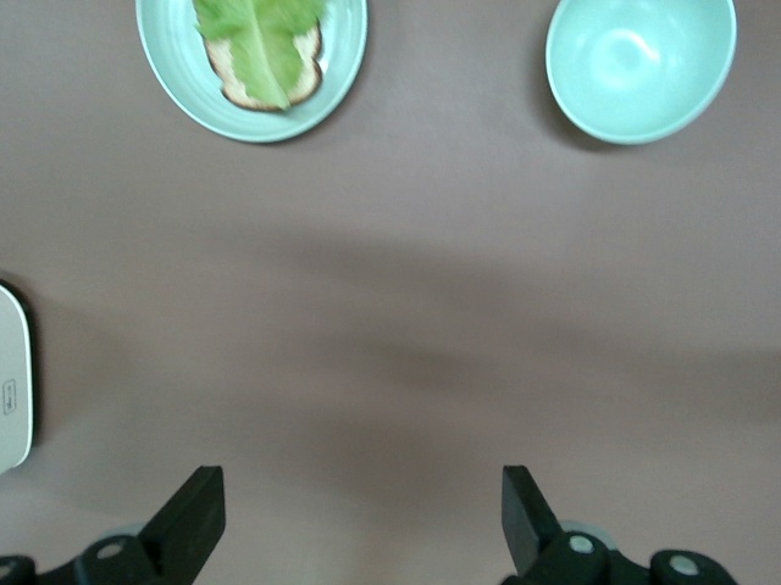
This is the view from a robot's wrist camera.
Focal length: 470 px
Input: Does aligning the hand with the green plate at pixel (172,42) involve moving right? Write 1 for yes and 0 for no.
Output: 0
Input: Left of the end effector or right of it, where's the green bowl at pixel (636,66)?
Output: right
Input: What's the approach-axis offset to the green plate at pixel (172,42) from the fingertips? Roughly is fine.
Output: ~28 centimetres
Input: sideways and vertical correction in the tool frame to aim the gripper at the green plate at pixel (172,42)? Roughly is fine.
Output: 19 centimetres left, 27 centimetres up
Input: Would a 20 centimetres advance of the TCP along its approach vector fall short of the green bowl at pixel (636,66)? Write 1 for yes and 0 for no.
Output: 1
